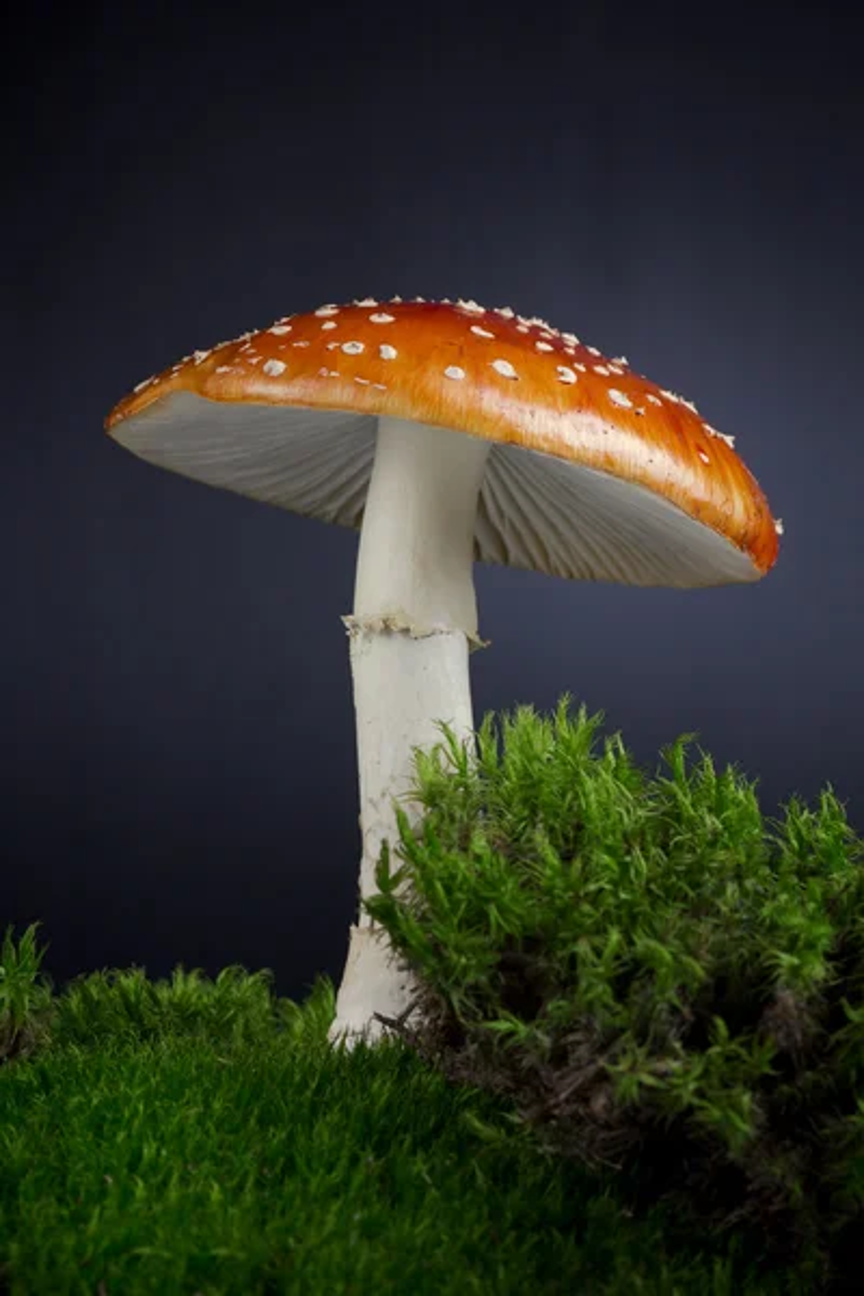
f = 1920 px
What would you say the width of the mushroom is? (in cm) Just the number.
Answer: 13.5
What would you say the width of the mushroom stem is? (in cm) Just the number.
Answer: 2.3
I'd like the real length of the underside of cap, please. (in cm) Just the number.
Answer: 13.7
What's the distance to the underside of cap from the camera position? (in cm) Just the number.
Answer: 40.6
How long is the mushroom stem in actual size? (in cm) Just the number.
Answer: 11.7
